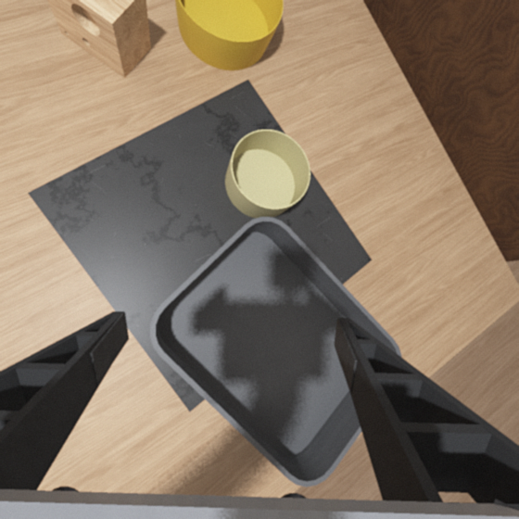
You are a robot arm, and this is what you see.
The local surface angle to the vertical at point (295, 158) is 1°.
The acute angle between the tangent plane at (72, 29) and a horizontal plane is 90°.
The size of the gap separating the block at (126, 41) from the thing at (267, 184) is 17.3 cm.
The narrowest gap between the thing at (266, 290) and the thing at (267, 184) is 1.3 cm.
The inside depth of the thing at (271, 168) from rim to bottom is 4.9 cm.
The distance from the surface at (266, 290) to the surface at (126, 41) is 34.7 cm.
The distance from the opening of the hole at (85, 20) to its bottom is 1.2 cm.
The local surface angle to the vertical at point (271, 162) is 90°.
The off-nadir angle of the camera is 16°.
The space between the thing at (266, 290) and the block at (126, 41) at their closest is 25.2 cm.
